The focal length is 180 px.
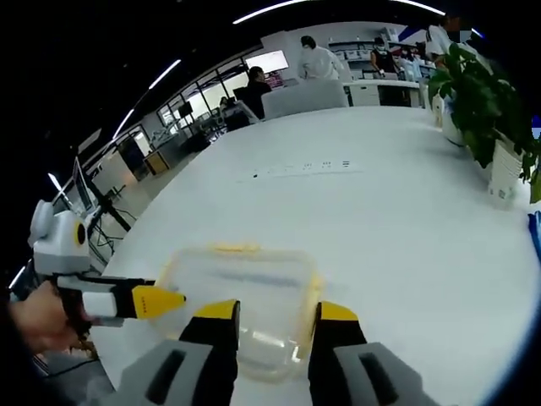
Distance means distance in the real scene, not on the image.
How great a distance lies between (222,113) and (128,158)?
135.33 inches

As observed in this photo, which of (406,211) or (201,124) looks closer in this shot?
(406,211)

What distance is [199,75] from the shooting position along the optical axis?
3990 mm

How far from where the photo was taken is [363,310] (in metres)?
0.147

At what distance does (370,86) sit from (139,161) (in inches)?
251.41

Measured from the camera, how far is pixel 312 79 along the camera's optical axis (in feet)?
5.118

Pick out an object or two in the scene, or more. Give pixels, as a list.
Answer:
- potted plant (483,93)

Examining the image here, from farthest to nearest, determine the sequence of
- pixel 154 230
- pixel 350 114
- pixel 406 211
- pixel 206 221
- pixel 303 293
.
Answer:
pixel 350 114 > pixel 154 230 > pixel 206 221 > pixel 406 211 > pixel 303 293

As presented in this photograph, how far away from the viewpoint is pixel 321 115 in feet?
2.245

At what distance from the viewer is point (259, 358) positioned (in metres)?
0.137

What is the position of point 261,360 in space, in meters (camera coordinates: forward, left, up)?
(0.135, 0.010, -0.141)

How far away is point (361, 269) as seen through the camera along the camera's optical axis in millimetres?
180

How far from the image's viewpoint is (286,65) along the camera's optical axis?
1989 millimetres

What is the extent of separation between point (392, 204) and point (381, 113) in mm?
572

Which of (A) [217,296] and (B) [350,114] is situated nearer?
(A) [217,296]

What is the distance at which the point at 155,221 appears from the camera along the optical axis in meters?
0.465

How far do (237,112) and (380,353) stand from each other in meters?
4.461

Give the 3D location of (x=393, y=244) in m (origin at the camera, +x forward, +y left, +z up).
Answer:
(0.183, -0.152, -0.033)
